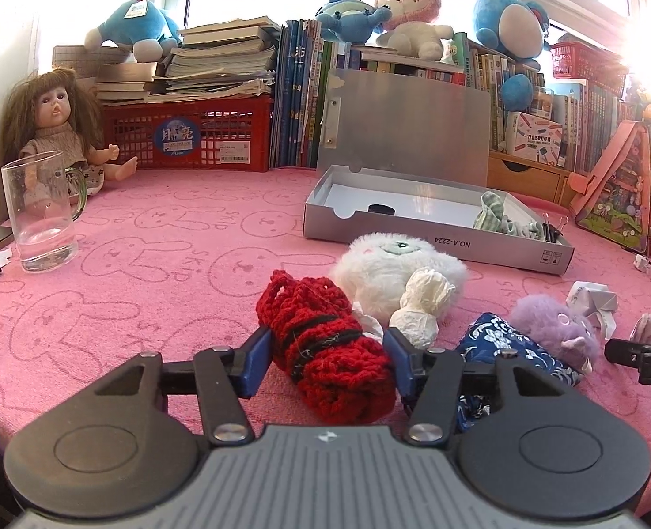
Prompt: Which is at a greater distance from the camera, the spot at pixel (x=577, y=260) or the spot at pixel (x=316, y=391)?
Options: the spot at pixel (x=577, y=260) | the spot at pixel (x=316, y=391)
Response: the spot at pixel (x=577, y=260)

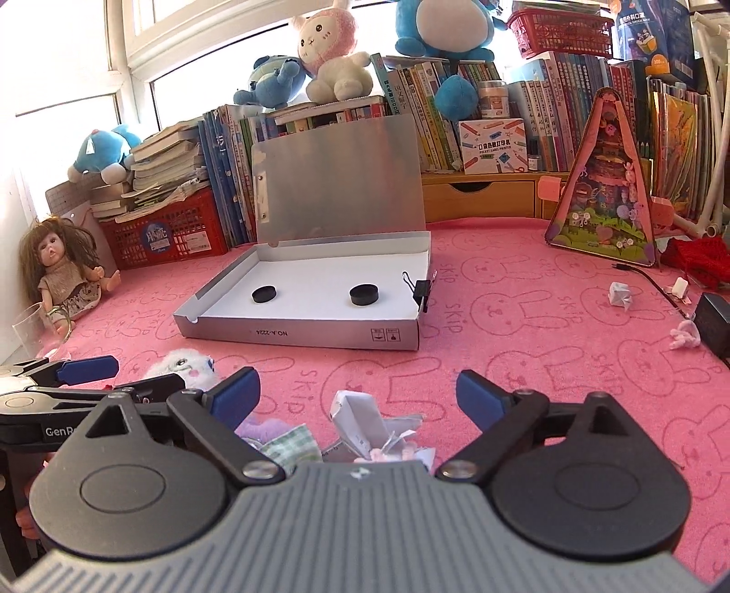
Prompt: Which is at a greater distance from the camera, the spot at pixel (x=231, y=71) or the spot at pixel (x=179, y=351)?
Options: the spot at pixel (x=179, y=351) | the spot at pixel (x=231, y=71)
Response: the spot at pixel (x=231, y=71)

